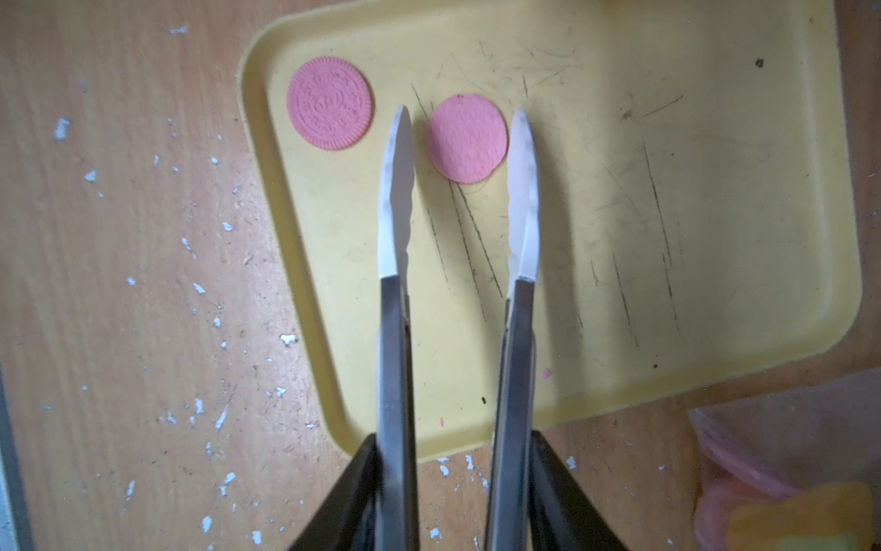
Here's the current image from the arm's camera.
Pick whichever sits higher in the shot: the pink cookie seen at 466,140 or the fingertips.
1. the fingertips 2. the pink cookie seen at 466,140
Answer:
2.
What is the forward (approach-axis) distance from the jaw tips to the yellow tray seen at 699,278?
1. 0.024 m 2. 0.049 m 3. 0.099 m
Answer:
3.
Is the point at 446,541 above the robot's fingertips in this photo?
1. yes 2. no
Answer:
2.
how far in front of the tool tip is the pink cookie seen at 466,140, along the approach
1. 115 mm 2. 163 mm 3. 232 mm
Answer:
1.
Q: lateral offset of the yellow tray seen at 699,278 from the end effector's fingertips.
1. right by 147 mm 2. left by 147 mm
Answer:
1.
